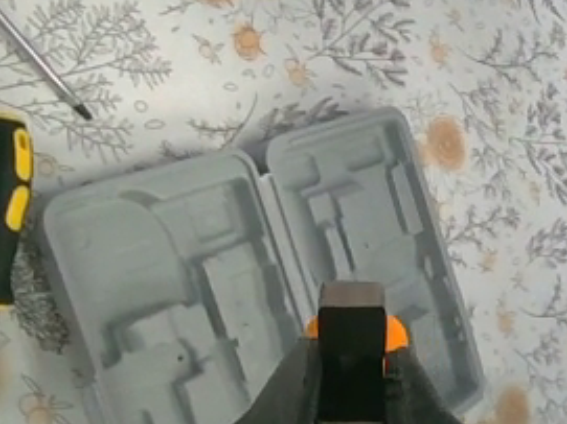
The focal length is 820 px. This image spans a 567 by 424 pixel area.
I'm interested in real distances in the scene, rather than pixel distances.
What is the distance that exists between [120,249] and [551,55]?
1.464 feet

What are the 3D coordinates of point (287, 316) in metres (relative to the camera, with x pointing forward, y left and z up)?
(0.442, -0.003, -0.057)

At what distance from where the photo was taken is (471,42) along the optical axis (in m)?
0.615

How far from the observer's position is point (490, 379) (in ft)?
1.860

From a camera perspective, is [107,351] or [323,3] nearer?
[107,351]

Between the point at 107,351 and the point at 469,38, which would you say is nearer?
the point at 107,351

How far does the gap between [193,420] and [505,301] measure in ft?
0.937

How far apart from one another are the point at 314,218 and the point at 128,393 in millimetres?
147

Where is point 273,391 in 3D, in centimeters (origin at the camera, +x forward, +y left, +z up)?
(11.6, 0.1, -2.6)

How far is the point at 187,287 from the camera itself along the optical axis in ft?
1.369

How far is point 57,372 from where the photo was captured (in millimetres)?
378

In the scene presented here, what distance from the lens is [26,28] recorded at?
0.398m

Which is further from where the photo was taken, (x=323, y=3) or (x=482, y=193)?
(x=482, y=193)

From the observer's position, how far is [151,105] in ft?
1.419

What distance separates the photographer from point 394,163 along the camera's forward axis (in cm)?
52.9

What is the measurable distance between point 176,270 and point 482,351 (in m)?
0.256

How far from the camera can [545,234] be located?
2.087 feet

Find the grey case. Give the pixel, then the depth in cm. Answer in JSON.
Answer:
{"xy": [254, 291], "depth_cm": 43.5}
